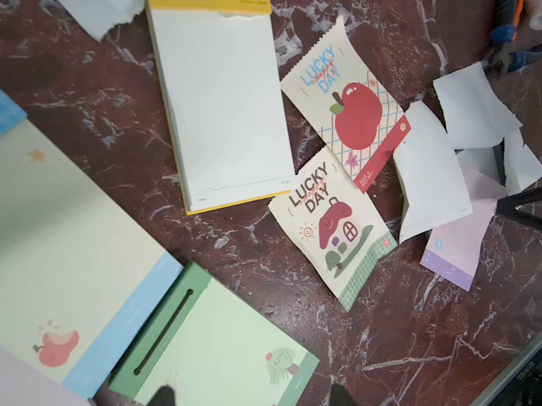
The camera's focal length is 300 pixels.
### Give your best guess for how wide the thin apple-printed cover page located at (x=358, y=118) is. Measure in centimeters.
12.2 cm

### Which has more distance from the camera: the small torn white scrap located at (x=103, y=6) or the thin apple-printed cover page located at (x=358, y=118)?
the thin apple-printed cover page

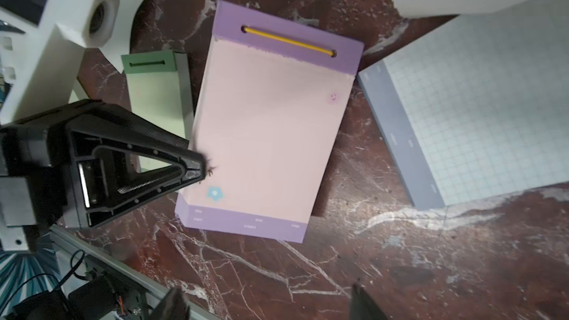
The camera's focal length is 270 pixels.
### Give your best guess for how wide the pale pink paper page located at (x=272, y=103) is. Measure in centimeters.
9.7 cm

